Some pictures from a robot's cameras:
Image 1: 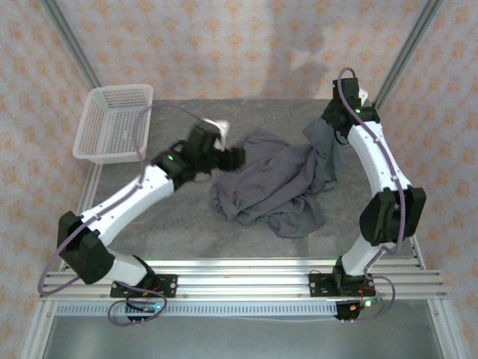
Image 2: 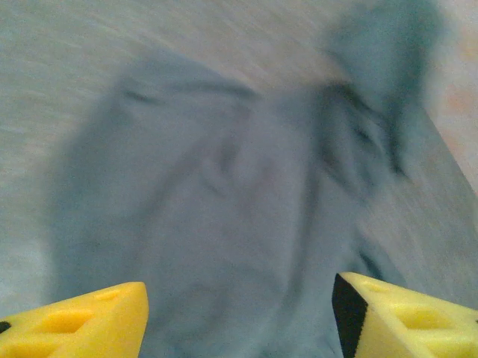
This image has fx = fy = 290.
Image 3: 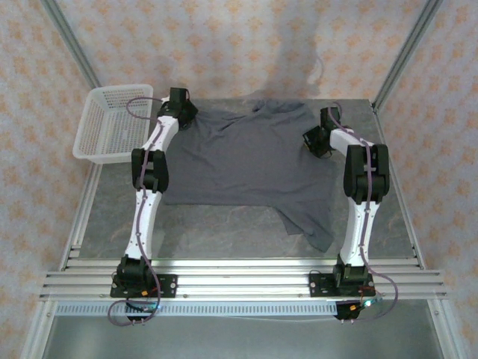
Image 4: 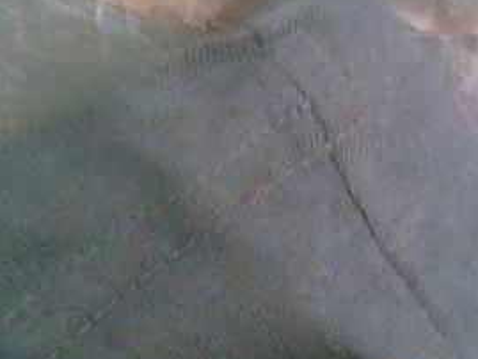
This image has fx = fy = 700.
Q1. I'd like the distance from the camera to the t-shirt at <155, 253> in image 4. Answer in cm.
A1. approximately 8.7 cm

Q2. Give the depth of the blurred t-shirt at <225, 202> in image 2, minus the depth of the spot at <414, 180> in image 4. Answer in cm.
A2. 25.4 cm

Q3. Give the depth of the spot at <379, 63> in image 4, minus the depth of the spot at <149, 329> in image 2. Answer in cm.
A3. -18.1 cm

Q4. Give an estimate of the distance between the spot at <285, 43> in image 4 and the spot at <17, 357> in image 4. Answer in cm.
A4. approximately 5.0 cm

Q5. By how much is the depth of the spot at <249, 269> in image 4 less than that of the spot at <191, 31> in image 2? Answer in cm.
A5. 34.0 cm

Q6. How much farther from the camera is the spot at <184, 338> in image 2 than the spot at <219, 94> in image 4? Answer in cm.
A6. 19.8 cm

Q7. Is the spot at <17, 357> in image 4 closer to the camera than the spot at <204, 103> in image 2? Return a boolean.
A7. true

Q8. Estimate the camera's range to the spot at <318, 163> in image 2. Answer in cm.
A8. approximately 42.8 cm

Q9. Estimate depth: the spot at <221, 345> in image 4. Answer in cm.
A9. approximately 8.9 cm

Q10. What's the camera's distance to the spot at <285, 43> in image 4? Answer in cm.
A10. approximately 9.5 cm

